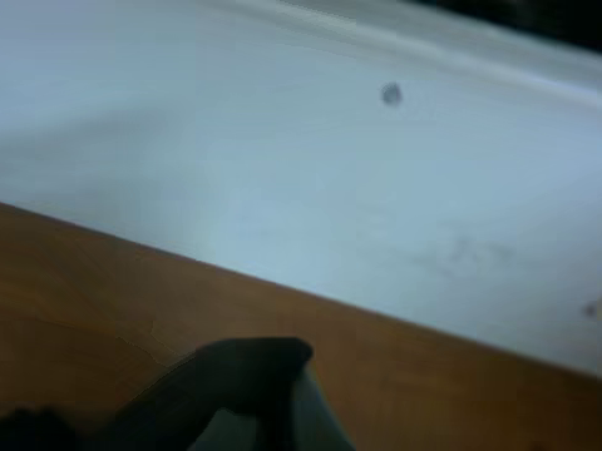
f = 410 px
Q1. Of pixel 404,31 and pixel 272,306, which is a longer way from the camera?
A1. pixel 272,306

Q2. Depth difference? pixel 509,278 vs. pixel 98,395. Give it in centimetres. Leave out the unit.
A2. 7.3

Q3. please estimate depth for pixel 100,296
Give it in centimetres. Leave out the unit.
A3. 52.1

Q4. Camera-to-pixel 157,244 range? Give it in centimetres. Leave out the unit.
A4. 58.7

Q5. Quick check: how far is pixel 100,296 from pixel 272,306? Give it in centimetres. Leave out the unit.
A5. 23.2

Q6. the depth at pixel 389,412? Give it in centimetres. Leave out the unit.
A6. 51.9

